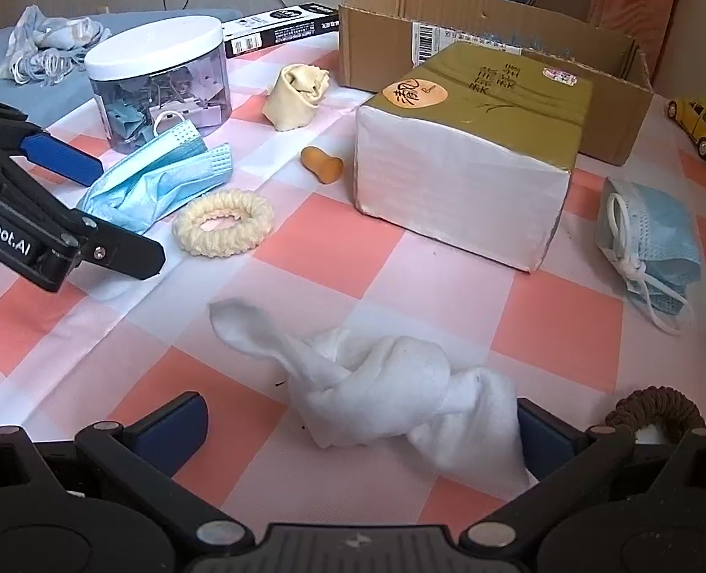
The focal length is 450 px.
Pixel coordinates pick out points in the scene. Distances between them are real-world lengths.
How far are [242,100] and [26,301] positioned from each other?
0.734ft

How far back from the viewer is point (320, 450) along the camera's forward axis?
145 mm

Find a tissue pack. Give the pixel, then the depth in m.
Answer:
(466, 155), 0.178 m

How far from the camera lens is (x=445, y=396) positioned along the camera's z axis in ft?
0.422

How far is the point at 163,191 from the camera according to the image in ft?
0.686

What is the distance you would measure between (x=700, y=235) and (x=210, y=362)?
11.33 inches

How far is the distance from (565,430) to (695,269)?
5.08 inches

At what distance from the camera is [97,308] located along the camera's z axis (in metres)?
0.183

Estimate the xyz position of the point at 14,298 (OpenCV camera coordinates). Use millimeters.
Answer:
(-170, 5, 186)

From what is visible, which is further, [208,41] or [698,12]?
[698,12]

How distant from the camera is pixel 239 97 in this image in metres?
0.335

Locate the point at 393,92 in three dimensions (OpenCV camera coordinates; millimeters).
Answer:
(18, -89, 198)

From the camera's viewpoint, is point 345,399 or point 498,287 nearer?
point 345,399

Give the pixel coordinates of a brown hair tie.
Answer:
[655,408]

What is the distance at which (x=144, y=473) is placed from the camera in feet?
0.222

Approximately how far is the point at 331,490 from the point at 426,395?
0.044 metres

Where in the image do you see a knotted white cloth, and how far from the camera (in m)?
[392, 377], 0.126 m

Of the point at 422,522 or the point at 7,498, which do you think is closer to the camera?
the point at 7,498

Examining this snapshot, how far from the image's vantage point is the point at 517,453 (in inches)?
4.75

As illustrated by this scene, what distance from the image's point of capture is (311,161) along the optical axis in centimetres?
25.0
